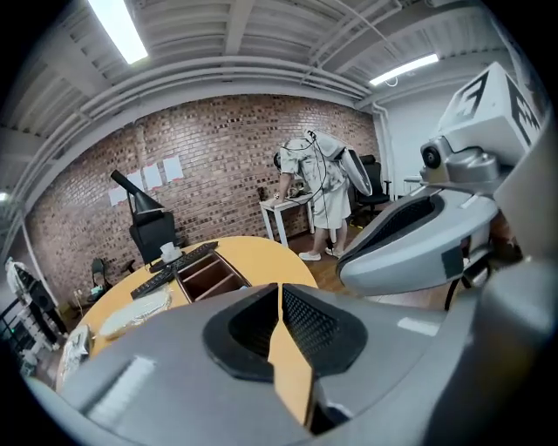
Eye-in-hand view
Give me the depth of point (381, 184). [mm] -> That's 2039 millimetres.
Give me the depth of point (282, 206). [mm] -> That's 1323 millimetres.
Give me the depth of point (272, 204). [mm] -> That's 1344 millimetres.
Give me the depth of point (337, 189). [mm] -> That's 1067 millimetres.
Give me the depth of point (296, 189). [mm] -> That's 1672 millimetres.
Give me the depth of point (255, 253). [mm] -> That's 487 millimetres.
